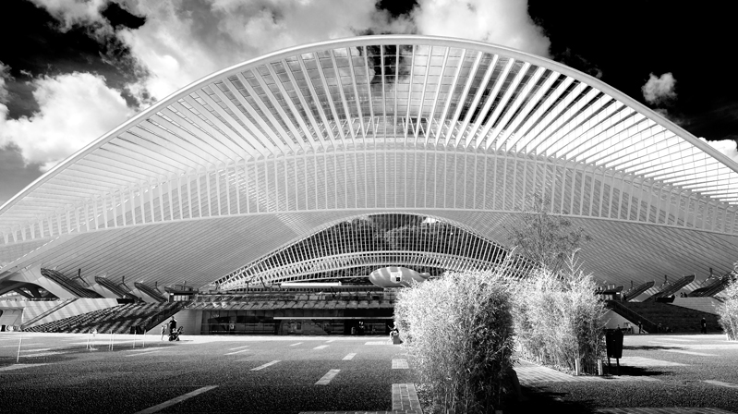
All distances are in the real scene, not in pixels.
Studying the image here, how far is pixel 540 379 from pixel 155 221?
4038cm

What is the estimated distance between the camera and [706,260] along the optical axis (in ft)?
175

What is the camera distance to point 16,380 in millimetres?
12144

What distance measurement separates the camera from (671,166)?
38.7 meters

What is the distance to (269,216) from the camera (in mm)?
56463

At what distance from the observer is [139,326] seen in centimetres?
4279

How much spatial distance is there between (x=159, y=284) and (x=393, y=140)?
43.2 m

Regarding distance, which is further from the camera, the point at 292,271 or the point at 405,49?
the point at 292,271

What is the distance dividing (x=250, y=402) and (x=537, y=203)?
2493cm

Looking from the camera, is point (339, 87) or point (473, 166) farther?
point (473, 166)

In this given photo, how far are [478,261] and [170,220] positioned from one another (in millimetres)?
47840

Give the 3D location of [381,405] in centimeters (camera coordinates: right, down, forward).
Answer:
(22, 326, 829)

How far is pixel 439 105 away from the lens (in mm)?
36351

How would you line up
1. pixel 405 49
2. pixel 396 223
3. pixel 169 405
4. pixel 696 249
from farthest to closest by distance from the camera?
pixel 396 223 > pixel 696 249 > pixel 405 49 > pixel 169 405

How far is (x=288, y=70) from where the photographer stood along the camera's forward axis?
1248 inches

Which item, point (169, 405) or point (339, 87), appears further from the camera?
point (339, 87)

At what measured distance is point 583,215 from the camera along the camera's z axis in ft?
142

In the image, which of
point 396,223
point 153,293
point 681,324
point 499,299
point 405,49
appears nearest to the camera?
point 499,299

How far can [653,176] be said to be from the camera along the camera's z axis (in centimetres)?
4076

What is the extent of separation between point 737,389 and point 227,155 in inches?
1477

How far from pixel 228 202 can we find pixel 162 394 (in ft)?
115

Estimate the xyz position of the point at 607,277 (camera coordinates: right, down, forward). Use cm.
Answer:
(3188, 942, 6622)

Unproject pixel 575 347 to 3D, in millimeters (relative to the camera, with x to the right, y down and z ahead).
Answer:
(5221, 3523, 12484)
